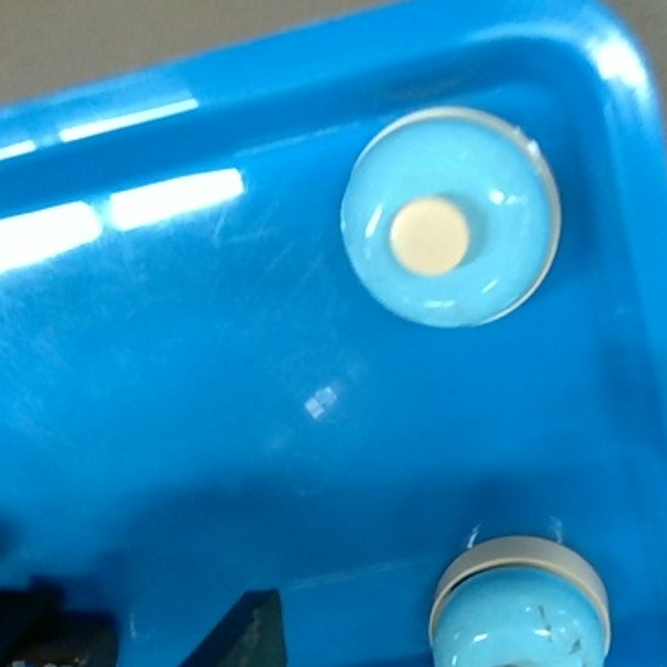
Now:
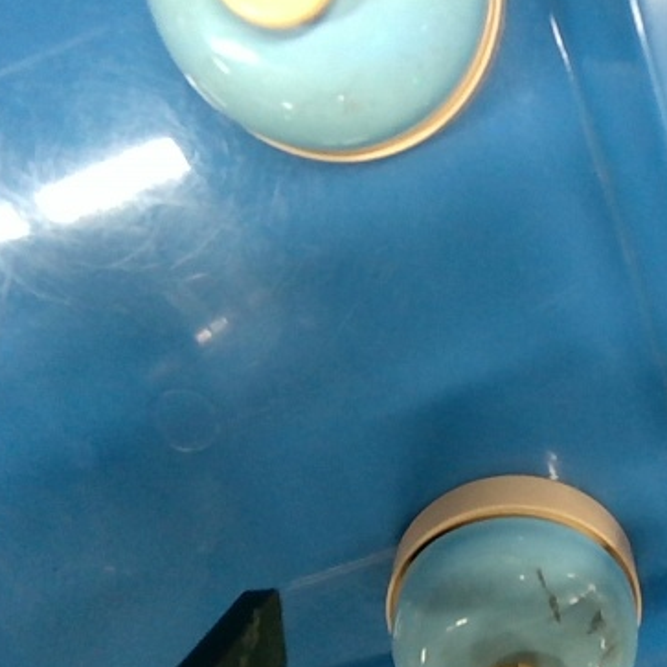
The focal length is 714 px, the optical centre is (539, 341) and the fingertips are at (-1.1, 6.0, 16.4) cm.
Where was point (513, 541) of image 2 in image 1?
[525, 583]
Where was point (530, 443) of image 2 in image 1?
[543, 513]
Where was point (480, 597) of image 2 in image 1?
[498, 621]
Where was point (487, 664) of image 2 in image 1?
out of view
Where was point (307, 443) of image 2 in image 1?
[388, 497]
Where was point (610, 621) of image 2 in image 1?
[586, 647]
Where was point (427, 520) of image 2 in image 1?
[466, 561]
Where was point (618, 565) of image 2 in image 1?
[596, 607]
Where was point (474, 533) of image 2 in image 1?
[499, 575]
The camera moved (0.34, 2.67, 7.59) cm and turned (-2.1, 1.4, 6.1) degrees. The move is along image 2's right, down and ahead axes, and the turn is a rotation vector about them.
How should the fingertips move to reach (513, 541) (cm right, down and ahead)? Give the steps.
Same point in image 1: (525, 583)
Lens distortion: small
With the camera's turn undone = (525, 583) rotated by (2.1, -1.4, -6.1) degrees = (532, 555)
Shift in x = 532 - 513 = 19 px
Pixels from centre = 532 - 539 = -7 px
Depth = (focal length × move right - pixels from centre × move ahead) / shift = (714 × 0.34 - (-7) × 7.59) / 19 = (242.76 - (-53.13)) / 19 = 295.89 / 19 = 15.6 cm
Right of the camera = (x - centre x) × depth / focal length = (513 - 539) × 15.6 / 714 = -0.6 cm
Down from the camera = (y - centre y) × depth / focal length = (541 - 341) × 15.6 / 714 = 4.4 cm
From the fingertips = (right, down, depth) - fingertips = (-0.6, 4.4, 15.6) - (-1.1, 6.0, 16.4) = (0.5, -1.6, -0.8) cm
Between the fingers? maybe
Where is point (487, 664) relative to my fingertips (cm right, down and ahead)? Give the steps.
Same point in image 1: out of view, so can't triangulate
Depth ≈ 14.9 cm
Right of the camera = (x - centre x) × depth / focal length = (487 - 539) × 14.9 / 714 = -1.1 cm
Down from the camera = (y - centre y) × depth / focal length = (664 - 341) × 14.9 / 714 = 6.7 cm
From the fingertips = (right, down, depth) - fingertips = (-1.1, 6.7, 14.9) - (-1.1, 6.0, 16.4) = (0.0, 0.7, -1.5) cm
Between the fingers? yes
